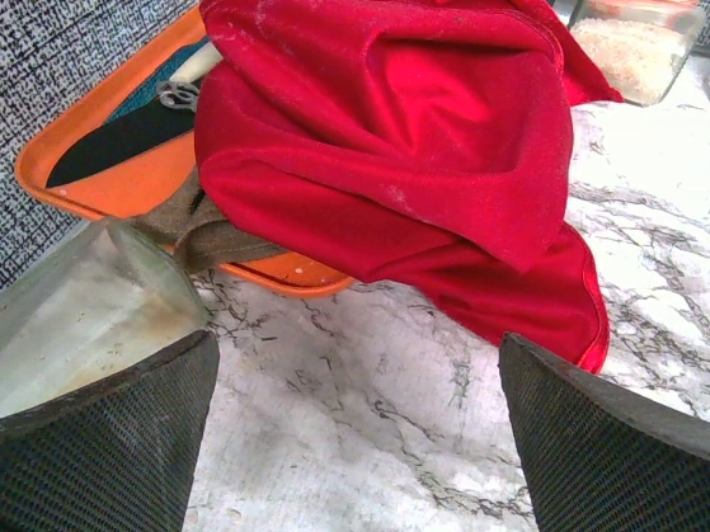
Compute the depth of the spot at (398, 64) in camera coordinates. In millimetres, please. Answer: 255
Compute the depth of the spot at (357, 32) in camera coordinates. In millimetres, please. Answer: 233
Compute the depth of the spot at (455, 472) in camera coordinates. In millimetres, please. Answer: 205
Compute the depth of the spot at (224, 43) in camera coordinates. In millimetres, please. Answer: 279
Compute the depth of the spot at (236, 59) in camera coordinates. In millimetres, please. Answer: 274
